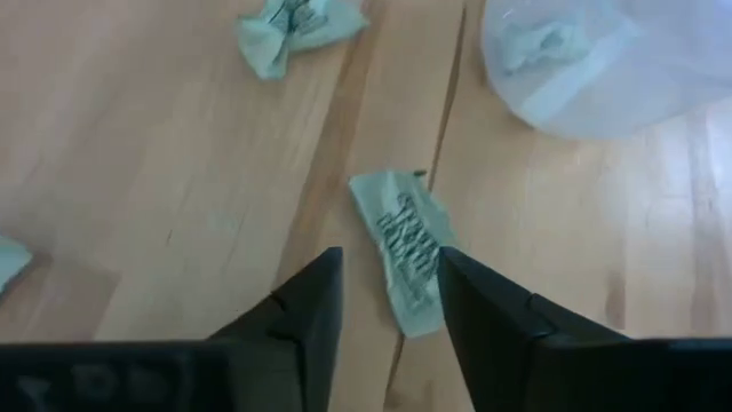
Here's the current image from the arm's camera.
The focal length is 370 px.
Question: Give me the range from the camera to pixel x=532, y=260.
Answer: 14.0 cm

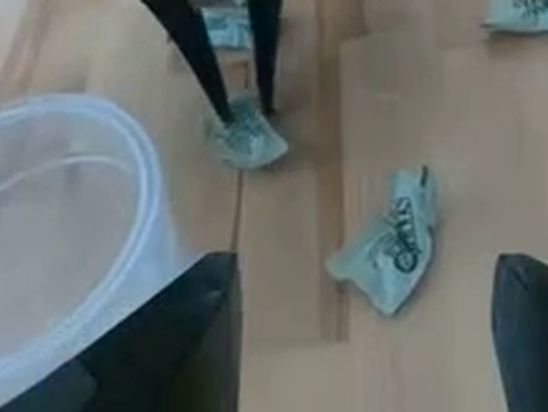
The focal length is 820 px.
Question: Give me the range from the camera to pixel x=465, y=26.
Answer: 35.9 cm

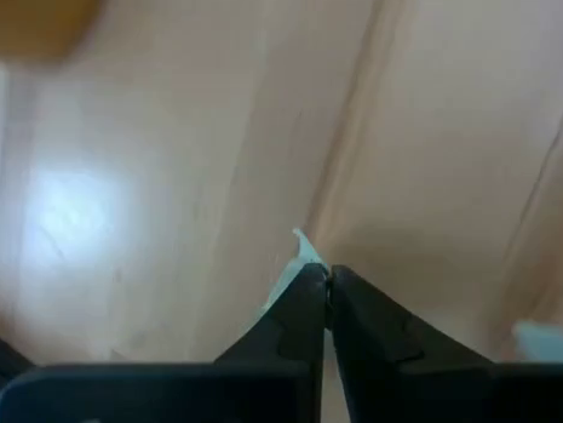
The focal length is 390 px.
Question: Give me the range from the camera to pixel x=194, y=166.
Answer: 14.2 cm

